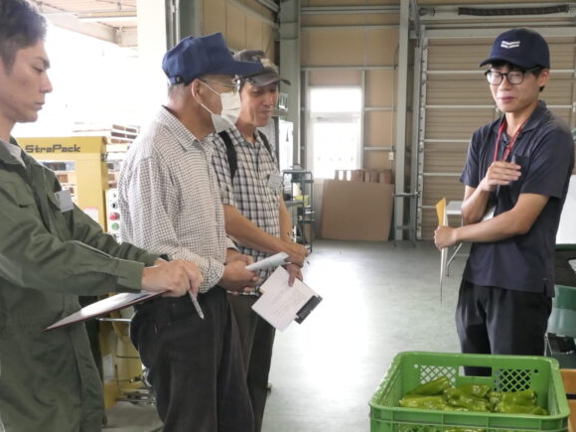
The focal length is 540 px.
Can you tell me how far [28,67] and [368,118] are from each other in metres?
8.76

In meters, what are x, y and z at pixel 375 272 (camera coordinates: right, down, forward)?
(1.15, 0.74, 6.95)

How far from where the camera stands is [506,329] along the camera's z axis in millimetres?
1737

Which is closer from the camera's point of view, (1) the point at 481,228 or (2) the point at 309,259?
(1) the point at 481,228

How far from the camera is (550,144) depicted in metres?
1.70

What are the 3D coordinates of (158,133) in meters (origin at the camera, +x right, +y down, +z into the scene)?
(-0.39, -0.25, 1.63)

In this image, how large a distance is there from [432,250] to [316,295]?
680 centimetres

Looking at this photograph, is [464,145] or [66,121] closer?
[66,121]

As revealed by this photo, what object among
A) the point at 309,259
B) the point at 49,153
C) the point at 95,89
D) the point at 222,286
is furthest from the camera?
the point at 309,259

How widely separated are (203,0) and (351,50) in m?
3.74

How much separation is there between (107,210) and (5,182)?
1882mm

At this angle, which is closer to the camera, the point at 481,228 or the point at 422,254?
the point at 481,228

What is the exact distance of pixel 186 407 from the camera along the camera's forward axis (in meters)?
1.63

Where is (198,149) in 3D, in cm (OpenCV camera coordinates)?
(-28, -21, 172)

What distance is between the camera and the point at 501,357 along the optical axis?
1.30 meters

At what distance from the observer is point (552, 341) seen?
2545mm

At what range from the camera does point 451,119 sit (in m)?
9.20

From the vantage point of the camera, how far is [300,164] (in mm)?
9905

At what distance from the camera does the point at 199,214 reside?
164 cm

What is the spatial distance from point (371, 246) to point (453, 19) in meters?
4.15

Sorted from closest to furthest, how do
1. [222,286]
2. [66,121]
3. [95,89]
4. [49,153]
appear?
[222,286] → [49,153] → [66,121] → [95,89]

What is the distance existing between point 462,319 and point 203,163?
1.07 m

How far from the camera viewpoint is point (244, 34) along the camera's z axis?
8.20 meters
